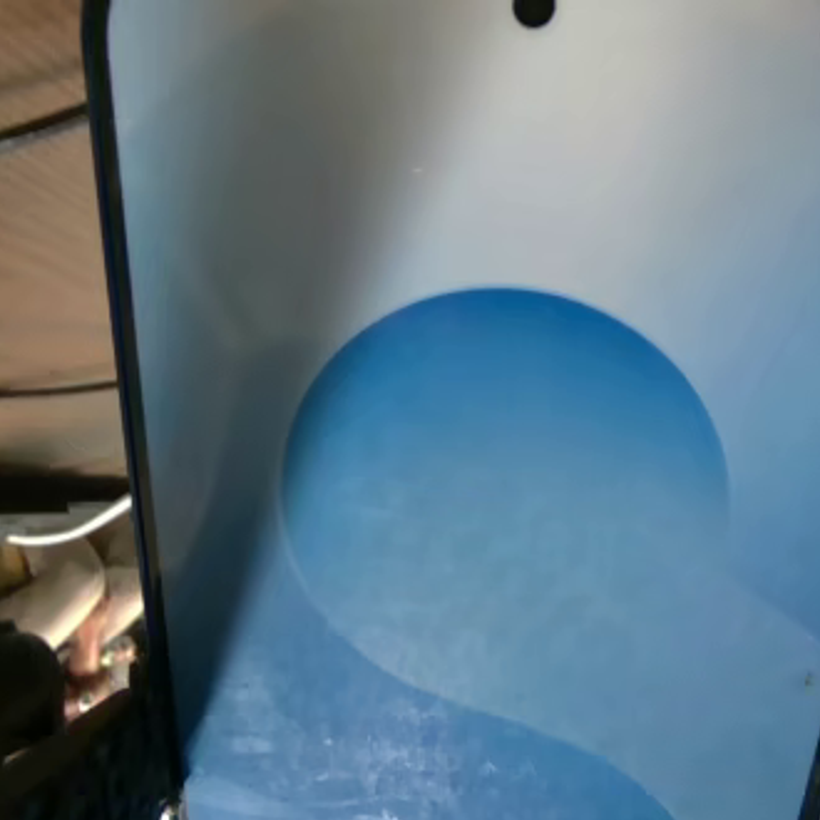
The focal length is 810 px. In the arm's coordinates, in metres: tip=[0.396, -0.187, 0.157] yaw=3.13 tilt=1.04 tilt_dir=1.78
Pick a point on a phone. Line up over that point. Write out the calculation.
Phone: at (540, 239)
Spot straight below the gripper: (485, 733)
Offset right in the picture ≈ 0.021 m
Offset up in the picture ≈ 0.032 m
Picture right, in the arm's axes = (cos(yaw), sin(yaw)) = (cos(3.13), sin(3.13)) = (-1.000, 0.012)
Picture up, in the arm's axes = (-sin(yaw), cos(yaw)) = (-0.012, -1.000)
Move = offset right * picture right + offset up * picture up = 0.021 * (-1.000, 0.012) + 0.032 * (-0.012, -1.000) = (-0.021, -0.032) m
New position = tip + move = (0.396, -0.187) + (-0.021, -0.032) = (0.375, -0.219) m
Length of the move = sqrt((-0.021)^2 + (-0.032)^2) = 0.038 m
Lined up before moving (within 0.02 m)? 0.038 >= 0.02, so no
